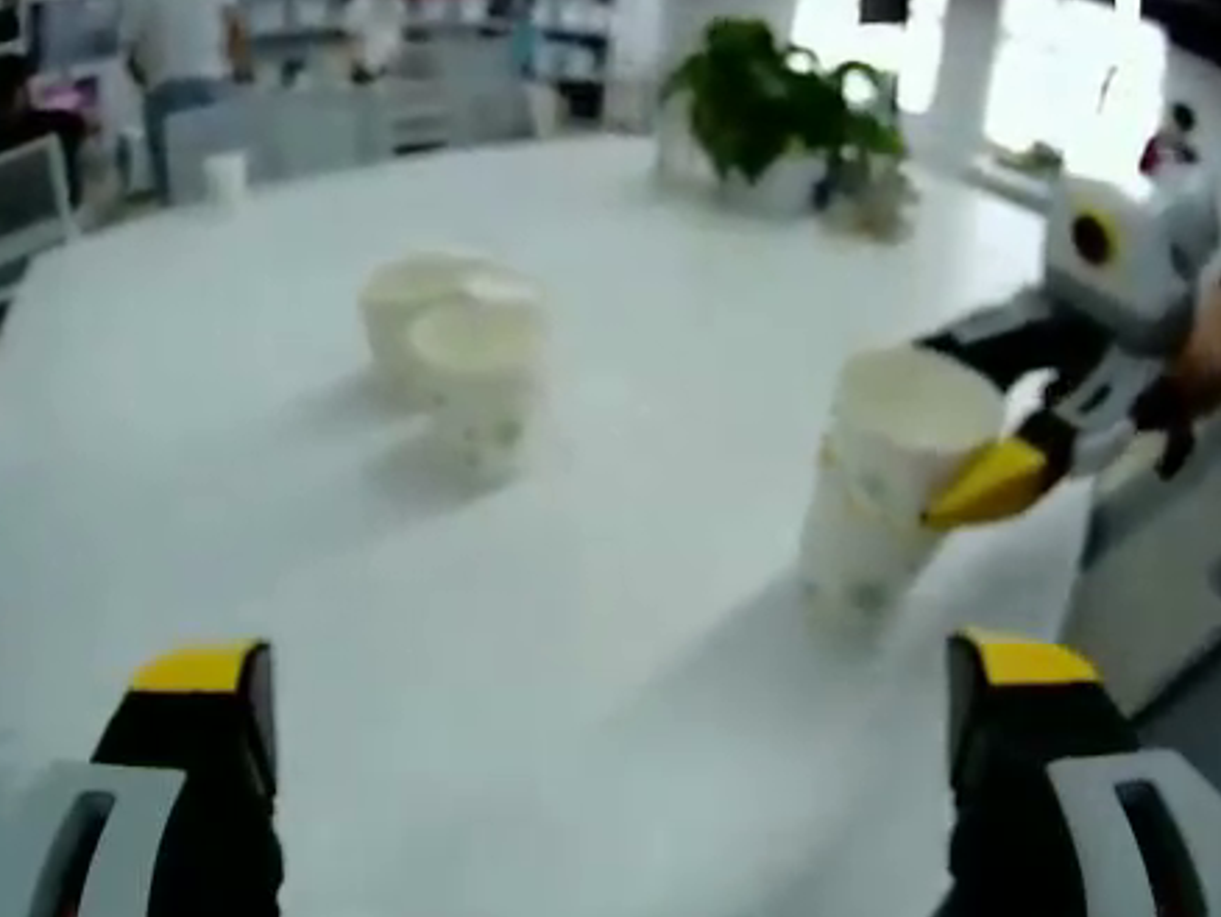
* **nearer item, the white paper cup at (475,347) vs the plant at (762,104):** The white paper cup
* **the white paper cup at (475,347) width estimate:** 0.061 meters
